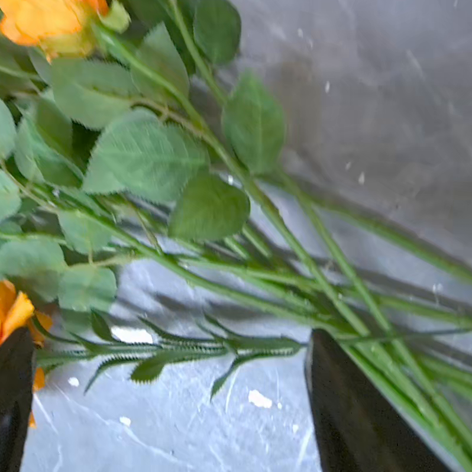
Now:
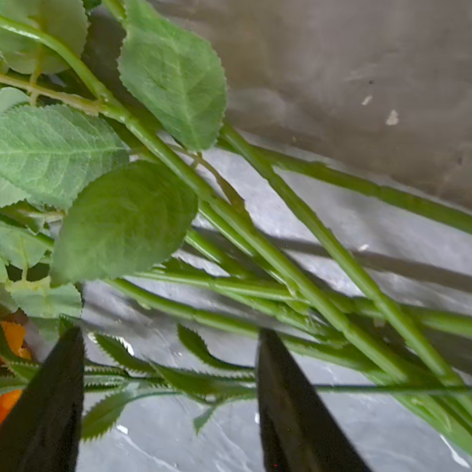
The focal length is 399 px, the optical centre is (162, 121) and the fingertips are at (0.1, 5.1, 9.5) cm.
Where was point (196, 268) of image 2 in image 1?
[233, 258]
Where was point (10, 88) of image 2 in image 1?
[144, 108]
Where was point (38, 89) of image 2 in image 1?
[169, 113]
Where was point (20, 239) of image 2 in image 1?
[89, 229]
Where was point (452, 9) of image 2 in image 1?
[394, 124]
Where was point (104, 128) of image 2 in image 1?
[201, 147]
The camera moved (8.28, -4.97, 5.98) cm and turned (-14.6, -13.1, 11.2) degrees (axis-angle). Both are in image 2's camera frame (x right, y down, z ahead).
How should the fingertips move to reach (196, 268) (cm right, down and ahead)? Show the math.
Match in image 1: (233, 258)
Lens distortion: small
With the camera's turn undone = (233, 258) rotated by (14.6, 13.1, -11.2) degrees = (343, 132)
Disparity in x = 343 - 196 = 147 px
Pixels from centre = 343 - 162 = 181 px
Depth = (focal length · move right - pixels from centre · move ahead) / disparity = (399 · 8.28 - 181 · 5.98) / 147 = (3303.72 - 1082.38) / 147 = 2221.34 / 147 = 15.1 cm
Right of the camera ≈ 1.3 cm
Down from the camera ≈ 5.2 cm
Offset = (right, down, depth) - fingertips = (1.3, 5.2, 15.1) - (0.1, 5.1, 9.5) = (1.2, 0.1, 5.6) cm
Between the fingers? no
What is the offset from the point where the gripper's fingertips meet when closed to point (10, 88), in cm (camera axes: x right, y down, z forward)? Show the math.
Match in image 1: (144, 108)
Lens distortion: small
With the camera's turn undone = (144, 108) rotated by (14.6, 13.1, -11.2) degrees = (224, -3)
Disparity in x = 224 - 10 = 214 px
Pixels from centre = 224 - 162 = 62 px
Depth = (focal length · move right - pixels from centre · move ahead) / disparity = (399 · 8.28 - 62 · 5.98) / 214 = (3303.72 - 370.76) / 214 = 2932.96 / 214 = 13.7 cm
Right of the camera = (x - centre x) · depth / focal length = (10 - 162) · 13.7 / 399 = -5.2 cm
Down from the camera = (y - centre y) · depth / focal length = (88 - 121) · 13.7 / 399 = -1.1 cm
Offset = (right, down, depth) - fingertips = (-5.2, -1.1, 13.7) - (0.1, 5.1, 9.5) = (-5.3, -6.2, 4.2) cm
Between the fingers? no
